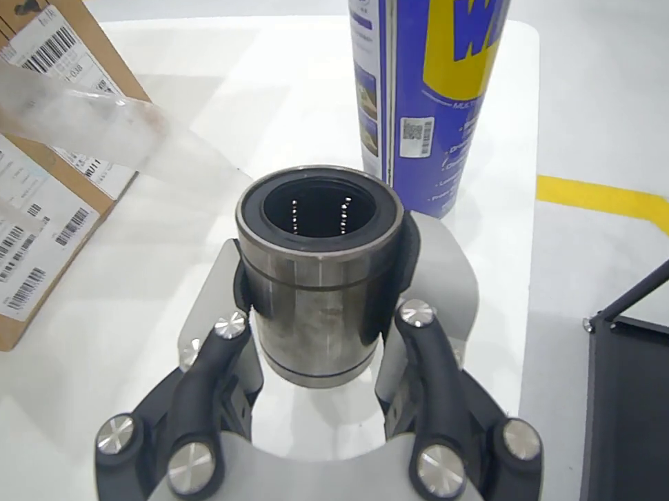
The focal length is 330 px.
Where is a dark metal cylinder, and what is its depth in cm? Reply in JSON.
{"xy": [315, 342], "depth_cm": 10.4}
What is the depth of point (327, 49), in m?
0.356
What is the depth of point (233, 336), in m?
0.082
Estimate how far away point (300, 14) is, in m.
1.841
